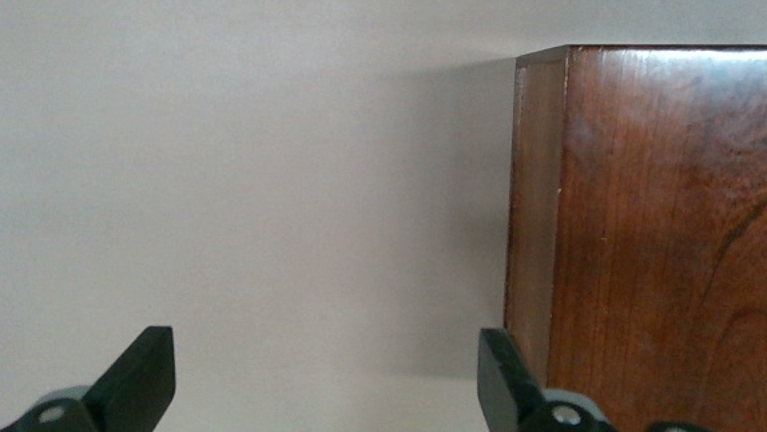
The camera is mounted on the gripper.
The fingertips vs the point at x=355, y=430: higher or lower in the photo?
higher

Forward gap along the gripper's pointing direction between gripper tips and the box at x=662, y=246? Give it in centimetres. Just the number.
24.1

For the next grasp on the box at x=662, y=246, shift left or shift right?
right

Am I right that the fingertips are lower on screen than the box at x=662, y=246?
yes

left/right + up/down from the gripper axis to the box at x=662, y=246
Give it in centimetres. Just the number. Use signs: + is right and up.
25.0, -2.8

